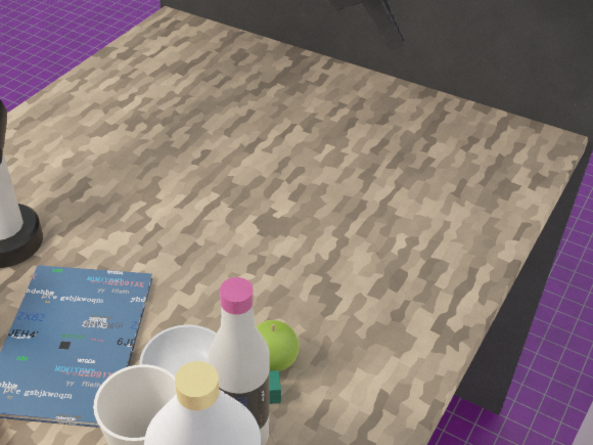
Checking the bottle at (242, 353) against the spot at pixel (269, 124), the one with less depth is the bottle at (242, 353).
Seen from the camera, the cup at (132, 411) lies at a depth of 0.82 m.
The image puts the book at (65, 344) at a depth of 0.93 m.
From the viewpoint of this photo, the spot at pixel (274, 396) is 0.88 m away.
